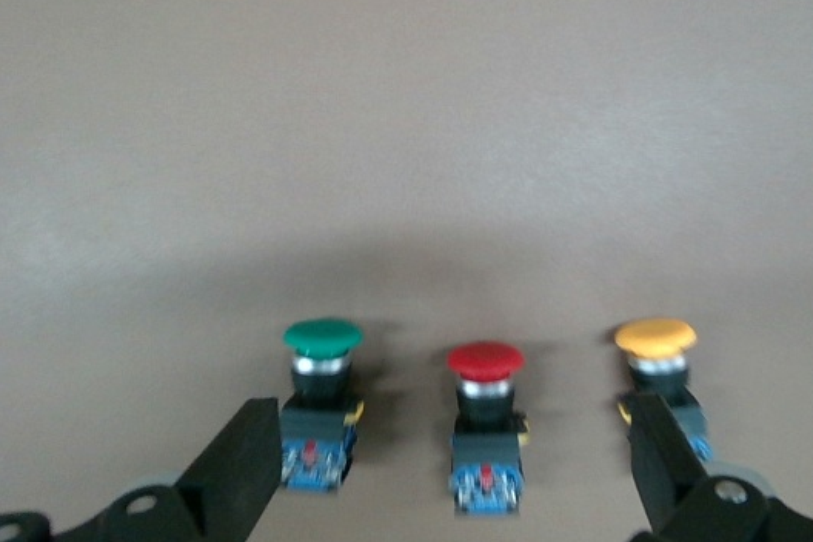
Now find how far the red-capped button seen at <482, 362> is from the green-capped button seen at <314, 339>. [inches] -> Around 3.2 in.
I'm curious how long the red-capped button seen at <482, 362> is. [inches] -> Around 1.5 in.
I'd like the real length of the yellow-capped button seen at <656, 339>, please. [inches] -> Around 1.5 in.
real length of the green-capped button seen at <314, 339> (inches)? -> Around 1.4 in.
